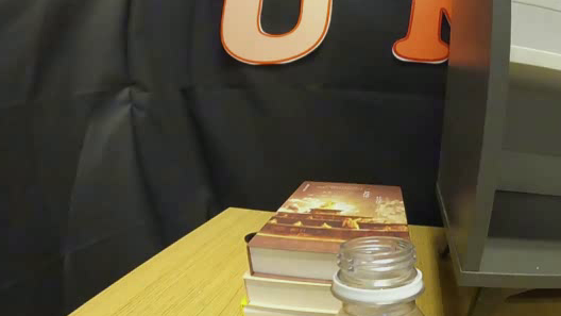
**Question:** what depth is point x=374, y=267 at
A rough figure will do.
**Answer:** 0.10m

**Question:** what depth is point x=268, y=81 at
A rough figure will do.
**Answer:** 0.78m

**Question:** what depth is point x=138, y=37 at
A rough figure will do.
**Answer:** 0.87m

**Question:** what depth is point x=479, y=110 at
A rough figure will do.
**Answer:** 0.25m

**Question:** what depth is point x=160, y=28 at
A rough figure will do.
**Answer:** 0.89m

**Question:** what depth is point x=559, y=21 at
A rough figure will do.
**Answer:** 0.39m

